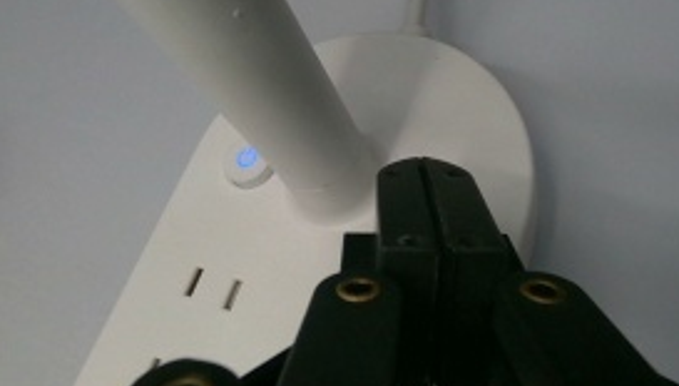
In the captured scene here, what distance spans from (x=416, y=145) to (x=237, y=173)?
0.172ft

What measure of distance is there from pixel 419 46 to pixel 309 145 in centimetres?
7.1

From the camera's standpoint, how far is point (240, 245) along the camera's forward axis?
0.151 m

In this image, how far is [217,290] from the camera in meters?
0.147

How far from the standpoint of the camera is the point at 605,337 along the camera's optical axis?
60 millimetres

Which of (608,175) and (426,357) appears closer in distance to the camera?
(426,357)

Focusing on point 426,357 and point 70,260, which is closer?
point 426,357

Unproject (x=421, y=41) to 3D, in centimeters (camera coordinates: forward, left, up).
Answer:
(15.7, -2.4, 4.5)

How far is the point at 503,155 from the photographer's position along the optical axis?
13.3cm

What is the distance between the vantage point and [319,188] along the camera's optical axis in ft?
0.359

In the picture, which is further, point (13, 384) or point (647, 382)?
point (13, 384)

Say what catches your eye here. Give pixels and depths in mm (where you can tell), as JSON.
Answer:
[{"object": "small blue-lit button", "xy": [242, 160]}, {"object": "stem", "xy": [200, 26], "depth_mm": 79}]

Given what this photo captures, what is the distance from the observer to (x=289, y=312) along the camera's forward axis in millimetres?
123

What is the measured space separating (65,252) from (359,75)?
0.443ft

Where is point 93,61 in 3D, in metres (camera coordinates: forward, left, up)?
(0.258, 0.117, 0.063)

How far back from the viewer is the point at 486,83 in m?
0.142

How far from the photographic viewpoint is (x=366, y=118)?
0.501 ft

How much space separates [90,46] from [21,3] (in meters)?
0.074
